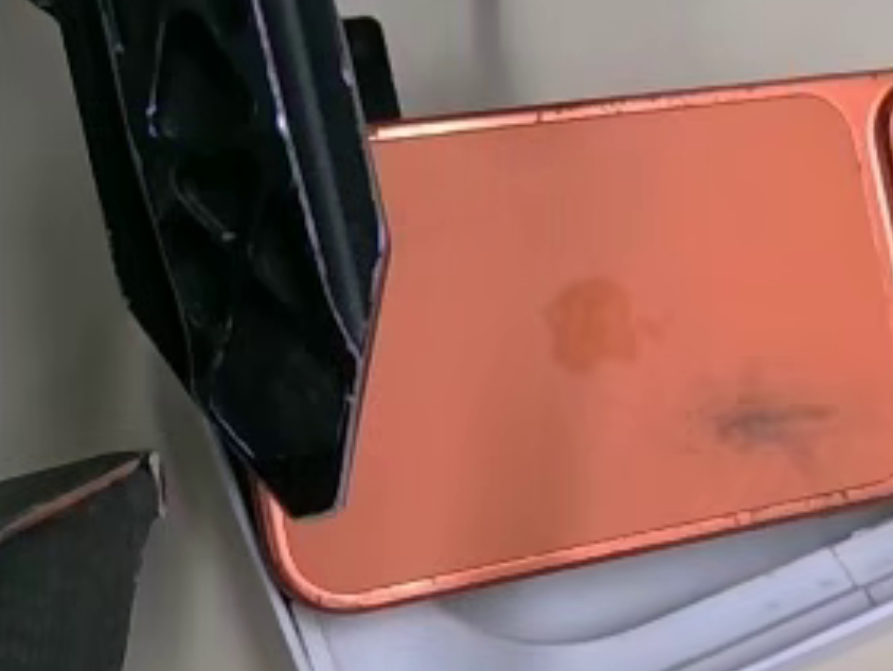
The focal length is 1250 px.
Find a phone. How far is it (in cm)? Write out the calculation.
Location: (694, 316)
Edge pixels: (619, 102), (710, 535)
Span in the image = √((710 - 619)² + (535 - 102)²) = 442 px
Real span ≈ 7.7 cm
Distance = focal length × real span / span in the image = 1250 × 7.7 / 442 = 21.8 cm
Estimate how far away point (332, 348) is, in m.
0.127
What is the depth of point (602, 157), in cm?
21.8
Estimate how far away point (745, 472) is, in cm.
21.4
